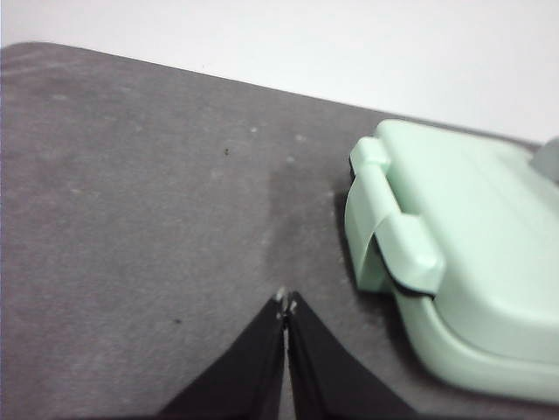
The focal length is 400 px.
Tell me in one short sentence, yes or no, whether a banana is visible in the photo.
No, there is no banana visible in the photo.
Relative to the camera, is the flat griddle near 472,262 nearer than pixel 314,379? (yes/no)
no
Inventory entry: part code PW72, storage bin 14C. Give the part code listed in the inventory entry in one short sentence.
The part code is PW72.
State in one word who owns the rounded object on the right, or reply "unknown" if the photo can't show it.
Unknown
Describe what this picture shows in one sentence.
A rounded mint-green object with a latch-like piece on its side sits on a dark grey surface, with dark gripper tips at the bottom edge and a pale background.
